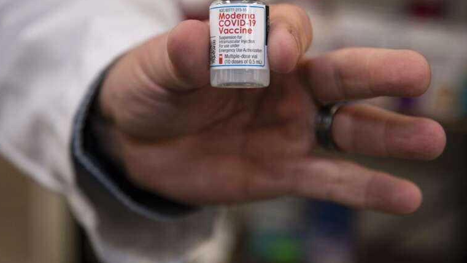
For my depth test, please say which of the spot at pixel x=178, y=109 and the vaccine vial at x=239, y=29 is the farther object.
spot at pixel x=178, y=109
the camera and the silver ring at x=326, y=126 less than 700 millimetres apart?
yes
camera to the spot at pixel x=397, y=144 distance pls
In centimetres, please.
34.5
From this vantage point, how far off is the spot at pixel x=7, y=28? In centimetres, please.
49.7
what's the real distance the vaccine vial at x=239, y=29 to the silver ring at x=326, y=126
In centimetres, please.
7.7
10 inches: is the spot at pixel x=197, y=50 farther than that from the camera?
yes
